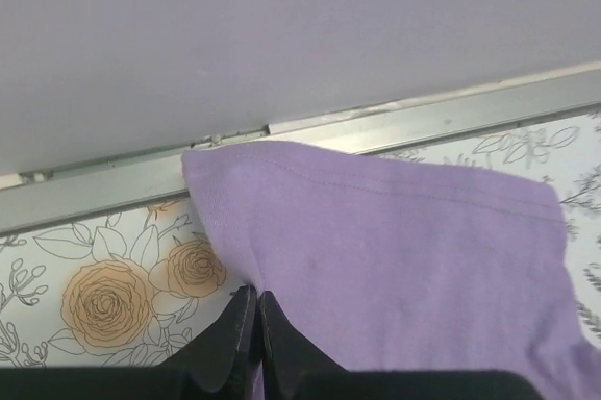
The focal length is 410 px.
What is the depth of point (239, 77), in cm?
16.7
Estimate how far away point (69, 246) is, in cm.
18.2
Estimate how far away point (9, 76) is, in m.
0.136
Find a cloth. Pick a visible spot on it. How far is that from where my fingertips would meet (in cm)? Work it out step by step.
Where the fingertips would meet: pixel (255, 298), depth: about 14.9 cm
Cloth: pixel (403, 265), depth: about 19.0 cm
Ahead = object depth - fingertip depth = 19.0 - 14.9 = 4.1 cm
Right of the fingertips: about 6.8 cm
Down from the fingertips: about -1.0 cm
Total distance = sqrt(ahead^2 + right^2 + down^2) = sqrt(4.1^2 + 6.8^2 + (-1.0)^2) = 8.0 cm
